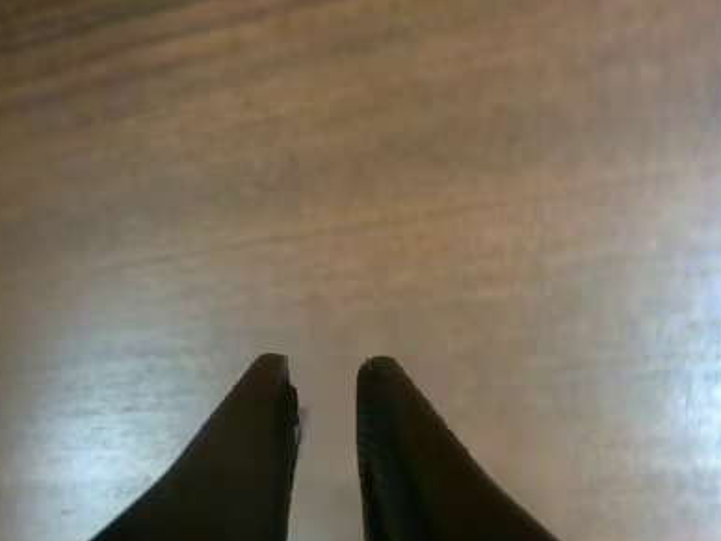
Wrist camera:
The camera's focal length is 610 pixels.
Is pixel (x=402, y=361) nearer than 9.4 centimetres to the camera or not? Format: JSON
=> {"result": false}
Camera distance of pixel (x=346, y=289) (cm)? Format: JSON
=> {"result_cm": 22.8}
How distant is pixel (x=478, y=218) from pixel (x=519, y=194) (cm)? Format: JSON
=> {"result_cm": 1.6}
